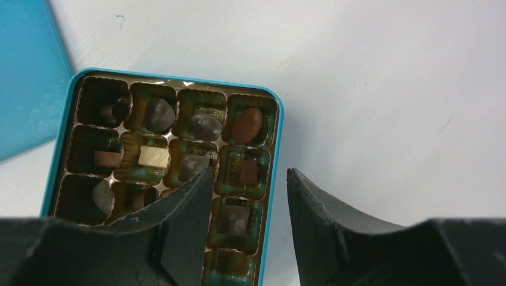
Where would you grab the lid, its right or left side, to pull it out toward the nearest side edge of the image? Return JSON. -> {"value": "left"}
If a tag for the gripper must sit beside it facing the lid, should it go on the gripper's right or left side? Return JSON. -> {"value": "left"}
